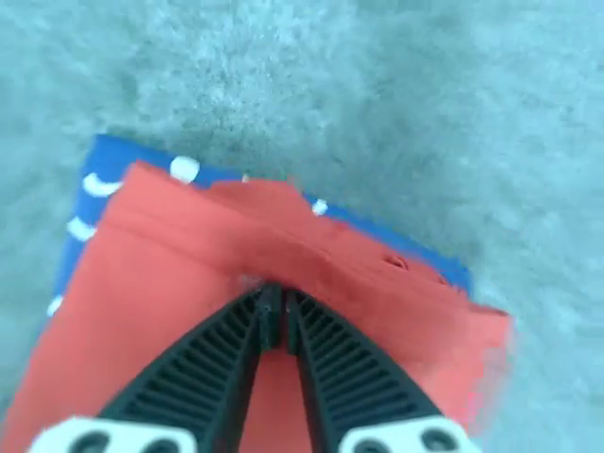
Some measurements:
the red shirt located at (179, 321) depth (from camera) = 131mm
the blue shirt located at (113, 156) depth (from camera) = 138mm
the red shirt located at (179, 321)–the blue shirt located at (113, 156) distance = 57mm
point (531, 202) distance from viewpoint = 188mm
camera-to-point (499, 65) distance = 180mm
